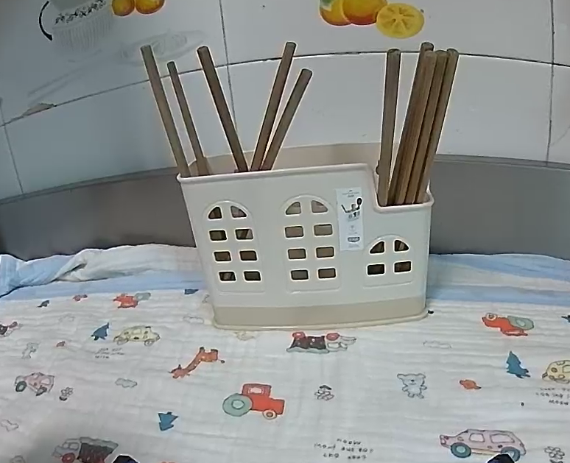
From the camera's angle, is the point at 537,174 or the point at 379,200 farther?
the point at 537,174

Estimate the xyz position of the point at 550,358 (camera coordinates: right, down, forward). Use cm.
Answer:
(21.2, 9.2, 30.6)

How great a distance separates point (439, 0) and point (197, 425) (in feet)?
1.426

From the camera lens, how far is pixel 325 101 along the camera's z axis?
45.7cm

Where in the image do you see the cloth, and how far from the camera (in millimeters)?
[385, 426], 270 millimeters

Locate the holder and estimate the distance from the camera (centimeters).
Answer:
(308,249), 35.6 centimeters

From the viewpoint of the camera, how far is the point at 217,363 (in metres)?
0.355

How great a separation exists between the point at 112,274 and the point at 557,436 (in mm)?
486

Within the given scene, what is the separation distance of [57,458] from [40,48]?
47.4 cm

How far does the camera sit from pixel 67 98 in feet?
1.656

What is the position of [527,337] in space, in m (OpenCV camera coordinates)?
(0.205, 0.081, 0.336)

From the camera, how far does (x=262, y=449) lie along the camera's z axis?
0.266m

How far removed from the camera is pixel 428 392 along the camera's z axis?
29.4cm

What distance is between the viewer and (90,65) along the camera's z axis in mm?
484

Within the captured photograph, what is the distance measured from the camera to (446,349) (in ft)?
1.102

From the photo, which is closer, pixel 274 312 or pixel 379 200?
pixel 379 200

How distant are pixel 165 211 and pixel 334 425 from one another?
0.328 metres

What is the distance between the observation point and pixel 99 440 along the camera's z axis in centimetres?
28.6
